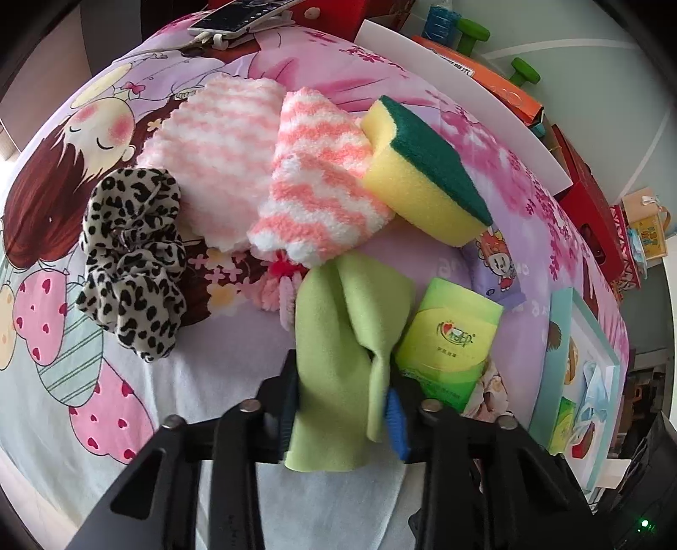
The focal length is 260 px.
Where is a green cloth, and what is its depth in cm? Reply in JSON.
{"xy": [334, 339], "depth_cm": 9.9}
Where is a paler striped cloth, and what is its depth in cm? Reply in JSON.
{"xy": [220, 148], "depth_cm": 12.7}
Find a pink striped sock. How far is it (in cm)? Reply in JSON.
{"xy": [322, 191], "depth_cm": 9.8}
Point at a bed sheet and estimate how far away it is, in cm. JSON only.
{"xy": [140, 402], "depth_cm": 9.4}
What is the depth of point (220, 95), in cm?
13.4
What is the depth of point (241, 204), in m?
0.12
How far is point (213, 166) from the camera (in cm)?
12.4
